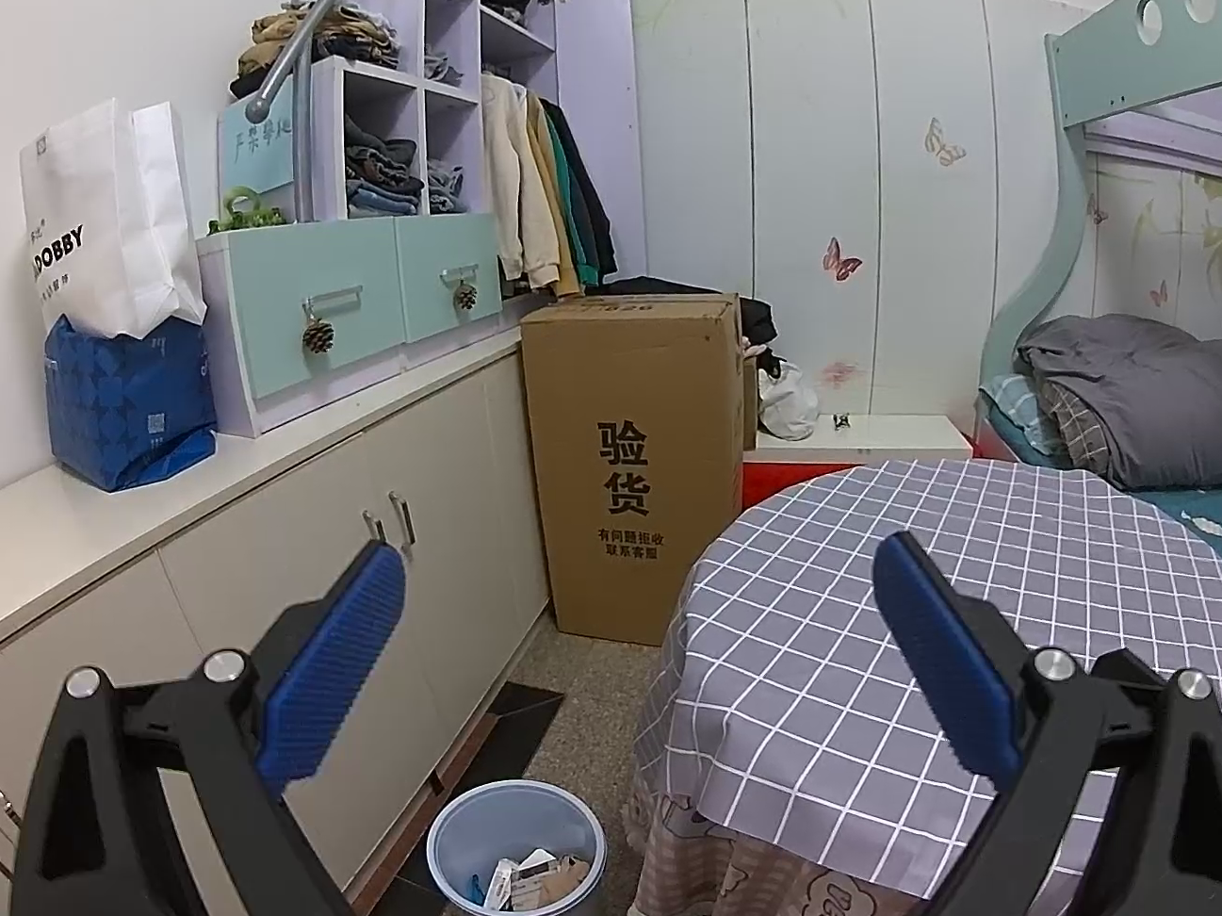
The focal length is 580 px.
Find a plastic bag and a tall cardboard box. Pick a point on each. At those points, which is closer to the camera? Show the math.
Plastic bag: at (790, 406), depth ≈ 159.6 cm
Tall cardboard box: at (633, 384), depth ≈ 117.6 cm
Depths: 117.6 < 159.6
Answer: tall cardboard box
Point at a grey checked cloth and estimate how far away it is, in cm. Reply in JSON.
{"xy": [785, 716], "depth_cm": 31.6}
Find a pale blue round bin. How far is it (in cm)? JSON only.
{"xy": [508, 819], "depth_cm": 68.2}
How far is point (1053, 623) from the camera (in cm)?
34.5
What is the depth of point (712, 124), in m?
1.65
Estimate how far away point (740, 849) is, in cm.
28.7
